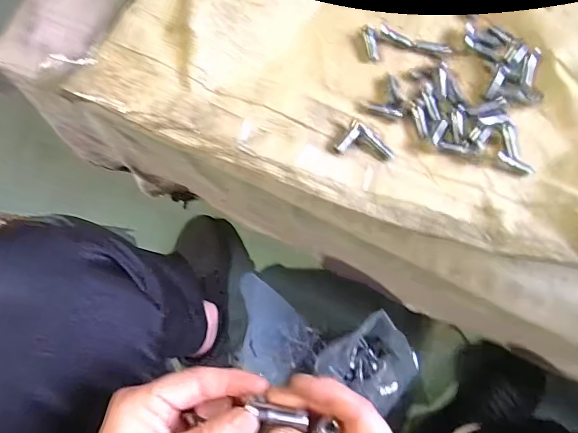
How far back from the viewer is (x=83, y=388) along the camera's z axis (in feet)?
0.881

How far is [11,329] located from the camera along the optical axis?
0.246 metres

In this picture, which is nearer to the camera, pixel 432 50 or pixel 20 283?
pixel 20 283

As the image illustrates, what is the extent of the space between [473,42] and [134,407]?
46.2 centimetres

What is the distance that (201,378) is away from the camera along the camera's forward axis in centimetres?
24.3

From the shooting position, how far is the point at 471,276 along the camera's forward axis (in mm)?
407

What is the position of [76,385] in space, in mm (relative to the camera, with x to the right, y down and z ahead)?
(-136, 108, 265)

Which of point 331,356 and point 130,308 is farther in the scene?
point 331,356

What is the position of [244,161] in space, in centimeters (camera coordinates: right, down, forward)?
(-4.2, -5.2, 40.0)

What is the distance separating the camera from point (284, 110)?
418 mm

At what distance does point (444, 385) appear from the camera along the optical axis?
0.647 metres

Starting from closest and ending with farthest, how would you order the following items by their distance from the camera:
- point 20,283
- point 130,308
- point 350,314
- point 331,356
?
point 20,283, point 130,308, point 331,356, point 350,314

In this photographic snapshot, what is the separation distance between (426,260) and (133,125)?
320mm

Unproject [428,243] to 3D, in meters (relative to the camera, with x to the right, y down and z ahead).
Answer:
(0.133, 0.026, 0.406)

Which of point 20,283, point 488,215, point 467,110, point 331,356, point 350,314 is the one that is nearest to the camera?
point 20,283

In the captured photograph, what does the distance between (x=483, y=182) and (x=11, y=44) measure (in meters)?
0.510

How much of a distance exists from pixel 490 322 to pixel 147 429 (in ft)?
1.658

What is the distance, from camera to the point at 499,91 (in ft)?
1.428

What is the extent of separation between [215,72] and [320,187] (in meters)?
0.154

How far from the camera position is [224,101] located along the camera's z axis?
408 millimetres

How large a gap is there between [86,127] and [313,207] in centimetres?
32.2

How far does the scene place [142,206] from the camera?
0.730 m

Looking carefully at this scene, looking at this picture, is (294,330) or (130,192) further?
(130,192)
